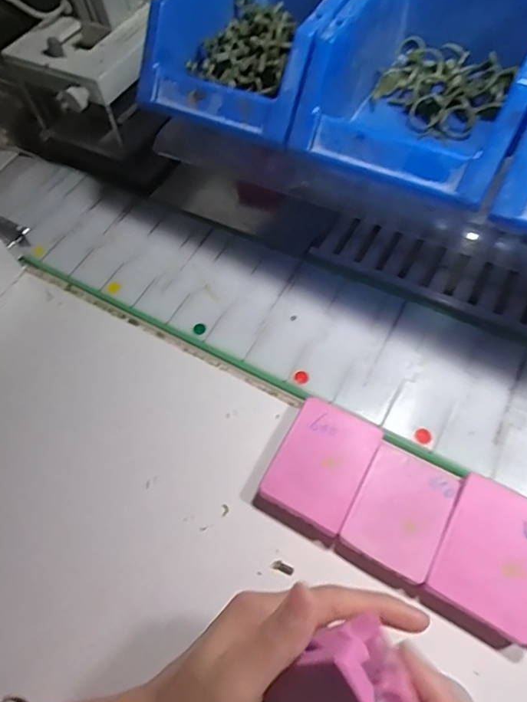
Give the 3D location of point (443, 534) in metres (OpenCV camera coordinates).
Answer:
(0.109, 0.112, 0.300)

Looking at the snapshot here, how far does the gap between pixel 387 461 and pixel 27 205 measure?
43.3 cm

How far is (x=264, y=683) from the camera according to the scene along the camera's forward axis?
19.2 cm

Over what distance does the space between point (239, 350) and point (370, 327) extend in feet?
0.350

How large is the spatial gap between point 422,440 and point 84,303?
30.7 cm

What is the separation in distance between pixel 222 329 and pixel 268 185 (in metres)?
0.120

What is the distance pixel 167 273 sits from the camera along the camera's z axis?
0.425 metres

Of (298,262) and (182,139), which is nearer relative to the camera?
(182,139)

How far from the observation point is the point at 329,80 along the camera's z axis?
0.940 ft

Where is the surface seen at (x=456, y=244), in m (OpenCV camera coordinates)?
(0.121, -0.068, 0.304)

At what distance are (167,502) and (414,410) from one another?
18.9cm

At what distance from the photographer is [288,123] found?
295 mm

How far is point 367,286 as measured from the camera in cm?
40.9

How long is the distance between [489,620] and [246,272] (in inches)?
11.81

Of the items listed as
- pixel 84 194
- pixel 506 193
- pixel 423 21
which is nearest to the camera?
pixel 506 193

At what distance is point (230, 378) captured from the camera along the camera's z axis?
1.251ft

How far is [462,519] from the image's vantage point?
0.992ft

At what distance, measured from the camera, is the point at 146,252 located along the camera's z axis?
1.433ft

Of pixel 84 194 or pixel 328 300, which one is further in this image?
pixel 84 194

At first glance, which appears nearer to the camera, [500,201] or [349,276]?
[500,201]

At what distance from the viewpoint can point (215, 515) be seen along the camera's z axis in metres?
0.329

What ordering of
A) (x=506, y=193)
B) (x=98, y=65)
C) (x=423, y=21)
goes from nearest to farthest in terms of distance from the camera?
(x=506, y=193)
(x=423, y=21)
(x=98, y=65)

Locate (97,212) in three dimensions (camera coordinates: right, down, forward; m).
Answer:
(-0.170, -0.141, 0.472)
